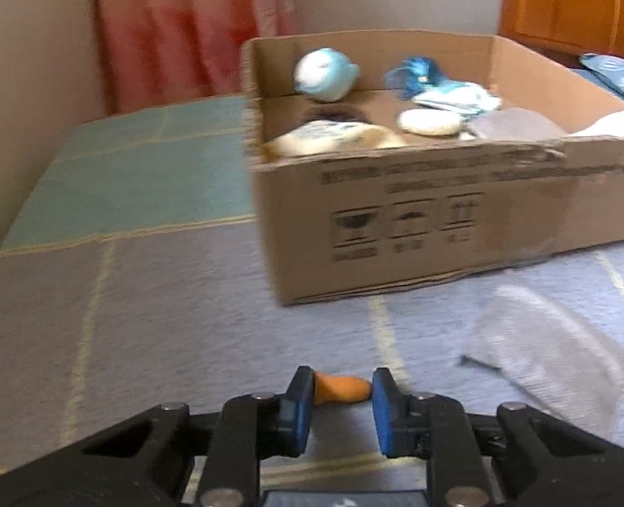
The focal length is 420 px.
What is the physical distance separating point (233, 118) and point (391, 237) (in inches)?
9.48

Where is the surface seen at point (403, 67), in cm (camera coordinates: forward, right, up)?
(36.4, 8.4, 18.0)

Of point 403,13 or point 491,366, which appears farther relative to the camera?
point 403,13

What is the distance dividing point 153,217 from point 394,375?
18.1 centimetres

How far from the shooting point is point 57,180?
0.307 meters

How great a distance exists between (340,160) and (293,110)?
21.2cm

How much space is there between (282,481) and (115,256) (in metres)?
0.165

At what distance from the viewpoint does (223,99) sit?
15.68 inches

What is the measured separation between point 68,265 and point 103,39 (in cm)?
50.5

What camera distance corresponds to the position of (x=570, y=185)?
17.7cm

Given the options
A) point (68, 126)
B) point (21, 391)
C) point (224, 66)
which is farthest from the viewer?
point (224, 66)

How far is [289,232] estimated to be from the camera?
0.549 ft

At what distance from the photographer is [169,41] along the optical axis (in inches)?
22.30

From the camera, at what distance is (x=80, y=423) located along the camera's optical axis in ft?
0.504

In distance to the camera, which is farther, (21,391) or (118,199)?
(118,199)

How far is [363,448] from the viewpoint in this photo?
0.481ft

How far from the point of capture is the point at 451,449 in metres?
0.071

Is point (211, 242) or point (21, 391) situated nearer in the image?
point (21, 391)

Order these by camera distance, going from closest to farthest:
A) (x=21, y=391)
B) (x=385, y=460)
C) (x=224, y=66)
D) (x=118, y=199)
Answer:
(x=385, y=460) < (x=21, y=391) < (x=118, y=199) < (x=224, y=66)

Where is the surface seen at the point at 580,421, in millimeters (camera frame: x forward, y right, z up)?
(138, 112, -70)

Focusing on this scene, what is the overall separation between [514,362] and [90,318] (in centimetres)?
20.7

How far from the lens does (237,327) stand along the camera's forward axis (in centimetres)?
19.2

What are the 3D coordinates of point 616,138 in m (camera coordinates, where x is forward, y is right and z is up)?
(0.161, 0.150, 0.061)
